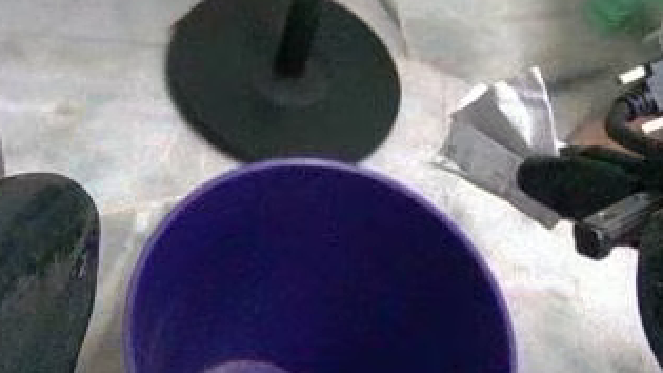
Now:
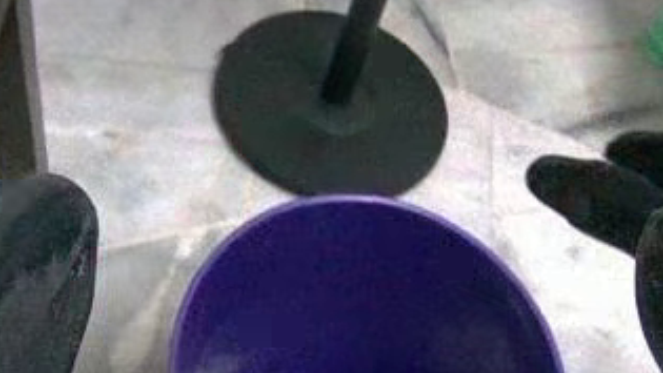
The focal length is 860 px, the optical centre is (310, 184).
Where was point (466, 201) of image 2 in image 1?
[420, 167]
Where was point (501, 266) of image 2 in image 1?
[455, 230]
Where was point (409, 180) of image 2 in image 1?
[363, 148]
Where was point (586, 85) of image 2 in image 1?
[535, 53]
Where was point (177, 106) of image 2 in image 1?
[131, 81]
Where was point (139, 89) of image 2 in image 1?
[91, 65]
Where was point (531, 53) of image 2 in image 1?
[481, 22]
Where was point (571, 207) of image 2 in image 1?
moved
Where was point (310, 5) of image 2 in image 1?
out of view
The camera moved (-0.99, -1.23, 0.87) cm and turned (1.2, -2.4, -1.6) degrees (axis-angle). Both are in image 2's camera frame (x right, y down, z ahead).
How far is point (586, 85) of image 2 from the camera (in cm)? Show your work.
Match in image 1: (535, 53)
Lens distortion: small
Without the rotation = (535, 53) rotated by (-1.2, 2.4, 1.6) degrees = (577, 77)
Shift in x = 577 - 586 = -9 px, too small to triangulate
Depth by eye ≈ 119.2 cm
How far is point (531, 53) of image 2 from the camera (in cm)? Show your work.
Match in image 1: (481, 22)
Lens distortion: small
Without the rotation = (481, 22) rotated by (-1.2, 2.4, 1.6) degrees = (522, 45)
Shift in x = 522 - 531 = -9 px, too small to triangulate
Depth by eye ≈ 119.9 cm
